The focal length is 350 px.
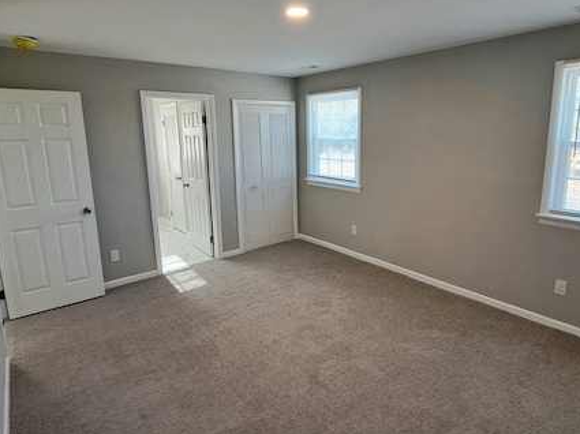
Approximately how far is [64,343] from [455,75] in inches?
158

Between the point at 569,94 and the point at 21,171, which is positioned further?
the point at 21,171

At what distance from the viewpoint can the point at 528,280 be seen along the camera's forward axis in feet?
9.25

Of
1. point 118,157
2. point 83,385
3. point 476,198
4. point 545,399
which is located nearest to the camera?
point 545,399

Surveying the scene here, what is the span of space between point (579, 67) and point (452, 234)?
1.72m

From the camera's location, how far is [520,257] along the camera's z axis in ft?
9.30

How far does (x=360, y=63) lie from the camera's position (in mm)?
3796

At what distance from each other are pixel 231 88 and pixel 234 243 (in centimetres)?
203

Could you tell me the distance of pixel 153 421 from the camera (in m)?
2.19

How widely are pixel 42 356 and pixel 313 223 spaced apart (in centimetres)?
326

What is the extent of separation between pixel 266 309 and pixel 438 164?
2169 mm

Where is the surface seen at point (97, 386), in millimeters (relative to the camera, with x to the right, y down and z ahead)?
(-1231, 1086, 2506)

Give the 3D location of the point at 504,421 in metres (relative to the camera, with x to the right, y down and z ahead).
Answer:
(1.23, 1.15, 1.96)

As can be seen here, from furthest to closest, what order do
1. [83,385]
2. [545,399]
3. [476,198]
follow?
[476,198] → [83,385] → [545,399]

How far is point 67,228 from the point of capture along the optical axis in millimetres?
3543

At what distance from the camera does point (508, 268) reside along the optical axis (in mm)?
2934

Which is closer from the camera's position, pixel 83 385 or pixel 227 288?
pixel 83 385

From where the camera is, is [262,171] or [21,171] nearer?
[21,171]

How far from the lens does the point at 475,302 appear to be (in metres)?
3.22

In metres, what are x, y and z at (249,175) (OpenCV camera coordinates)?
(-0.52, -0.59, 4.73)

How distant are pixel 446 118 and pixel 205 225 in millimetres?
3335

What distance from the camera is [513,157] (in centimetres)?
271

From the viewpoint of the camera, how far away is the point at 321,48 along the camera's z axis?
121 inches
